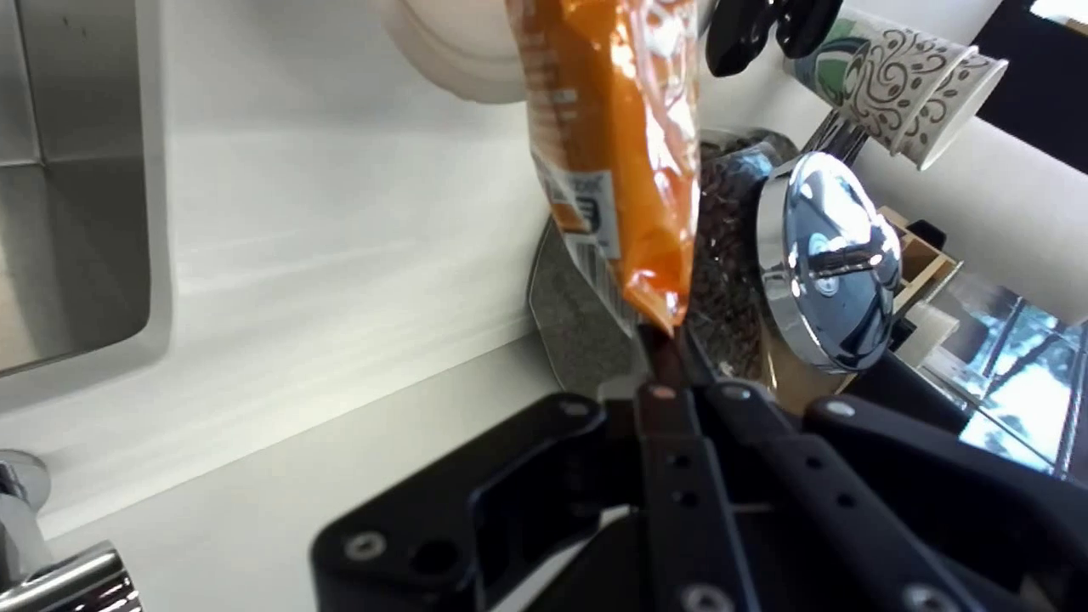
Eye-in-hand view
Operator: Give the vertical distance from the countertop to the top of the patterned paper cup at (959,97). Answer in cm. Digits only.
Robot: 13.2
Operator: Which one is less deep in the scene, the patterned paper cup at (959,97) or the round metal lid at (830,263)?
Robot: round metal lid
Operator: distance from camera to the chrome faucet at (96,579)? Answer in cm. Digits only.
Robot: 22.7
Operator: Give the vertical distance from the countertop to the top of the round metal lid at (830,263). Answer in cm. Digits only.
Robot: 19.3
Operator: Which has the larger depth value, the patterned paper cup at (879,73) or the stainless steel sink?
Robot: patterned paper cup
